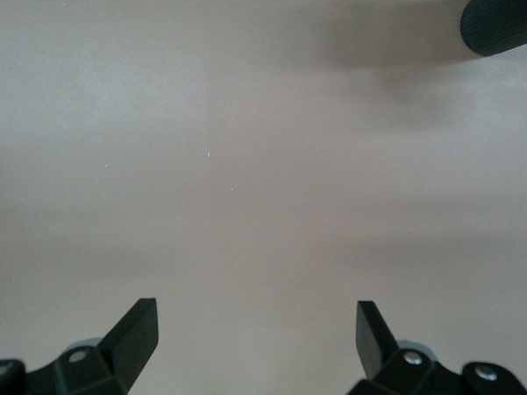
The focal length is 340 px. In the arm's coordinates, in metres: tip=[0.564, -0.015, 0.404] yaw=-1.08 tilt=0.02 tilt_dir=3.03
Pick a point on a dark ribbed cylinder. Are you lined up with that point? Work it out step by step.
Dark ribbed cylinder: at (517, 10)
Where the gripper would land: (276, 189)
Error right in the image ≈ 0.281 m
Error up in the image ≈ 0.223 m
Image right, in the arm's axes = (cos(yaw), sin(yaw)) = (cos(-1.08), sin(-1.08)) = (0.471, -0.882)
Image up, in the arm's axes = (-sin(yaw), cos(yaw)) = (0.882, 0.471)
Move = error right × image right + error up × image up = 0.281 × (0.471, -0.882) + 0.223 × (0.882, 0.471) = (0.329, -0.143) m
Target = tip + move = (0.564, -0.015) + (0.329, -0.143) = (0.893, -0.158) m
Distance to move = √(0.329² + (-0.143)²) = 0.359 m
Lined up (within 0.02 m)? 0.359 ≥ 0.02, so no
